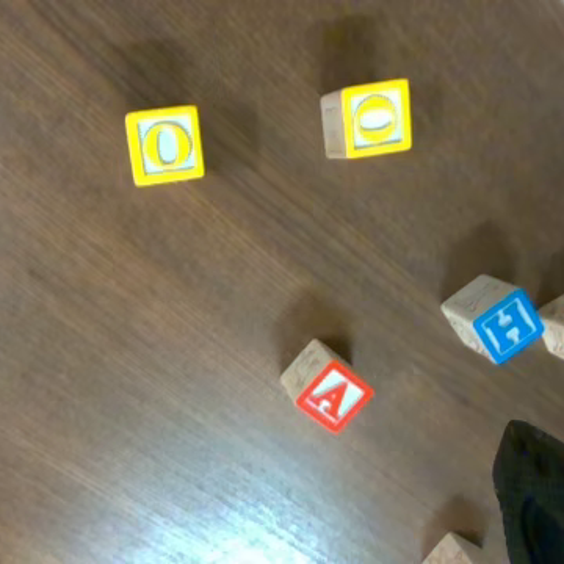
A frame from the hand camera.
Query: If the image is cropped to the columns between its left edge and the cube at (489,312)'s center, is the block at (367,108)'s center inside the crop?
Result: yes
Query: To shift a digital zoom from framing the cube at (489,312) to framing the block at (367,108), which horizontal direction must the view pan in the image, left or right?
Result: left
